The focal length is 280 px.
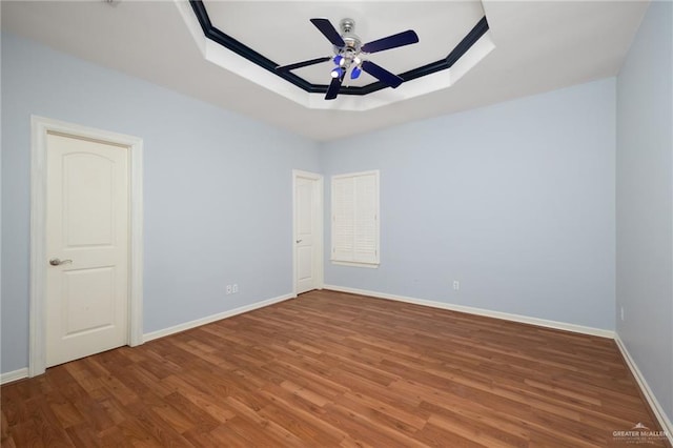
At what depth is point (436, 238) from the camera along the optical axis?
14.1 ft

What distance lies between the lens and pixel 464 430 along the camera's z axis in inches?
69.1

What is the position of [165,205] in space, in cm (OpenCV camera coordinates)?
(-201, -22, 331)

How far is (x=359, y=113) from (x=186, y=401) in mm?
3859

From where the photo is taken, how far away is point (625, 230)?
8.98 ft

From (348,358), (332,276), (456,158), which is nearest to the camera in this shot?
(348,358)

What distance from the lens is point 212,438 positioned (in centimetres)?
171

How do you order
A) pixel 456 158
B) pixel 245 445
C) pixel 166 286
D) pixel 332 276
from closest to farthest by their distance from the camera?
pixel 245 445
pixel 166 286
pixel 456 158
pixel 332 276

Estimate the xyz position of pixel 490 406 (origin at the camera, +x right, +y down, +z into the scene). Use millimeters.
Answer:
(1082, 1281, 1981)

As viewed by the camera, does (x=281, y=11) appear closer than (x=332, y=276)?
Yes

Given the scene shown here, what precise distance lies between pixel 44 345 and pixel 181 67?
288 centimetres

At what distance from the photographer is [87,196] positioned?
2793 millimetres

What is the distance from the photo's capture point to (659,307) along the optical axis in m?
1.89

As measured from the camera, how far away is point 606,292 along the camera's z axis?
3139mm

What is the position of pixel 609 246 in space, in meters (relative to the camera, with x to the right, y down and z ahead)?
(3.02, 0.25, 3.12)

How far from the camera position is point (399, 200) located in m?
4.68

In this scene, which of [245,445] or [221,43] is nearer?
[245,445]

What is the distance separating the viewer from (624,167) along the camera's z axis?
2.77 meters

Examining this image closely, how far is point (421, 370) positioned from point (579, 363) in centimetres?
148

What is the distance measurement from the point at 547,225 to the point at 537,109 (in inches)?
56.8

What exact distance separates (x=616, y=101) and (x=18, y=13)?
217 inches

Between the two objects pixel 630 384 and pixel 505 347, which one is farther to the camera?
pixel 505 347

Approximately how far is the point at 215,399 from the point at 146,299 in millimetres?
1667
